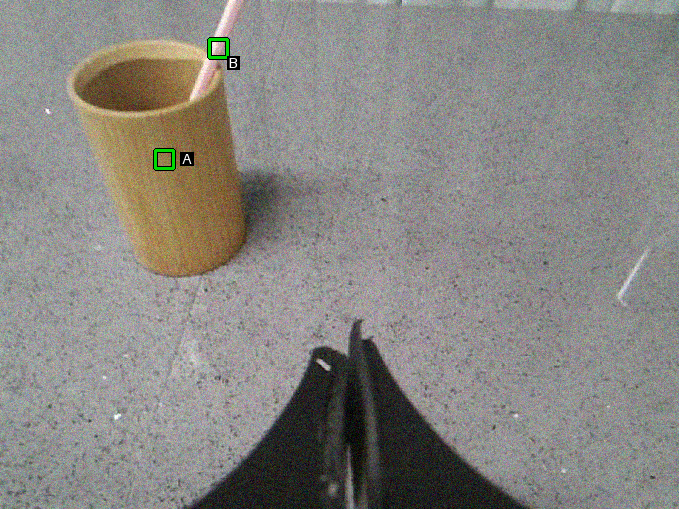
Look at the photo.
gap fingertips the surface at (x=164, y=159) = 21.2 centimeters.
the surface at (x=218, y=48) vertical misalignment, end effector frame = 6.9 centimeters up.
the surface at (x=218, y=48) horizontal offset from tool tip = 7.0 centimeters left.
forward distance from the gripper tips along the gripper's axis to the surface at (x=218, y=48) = 21.1 centimeters.
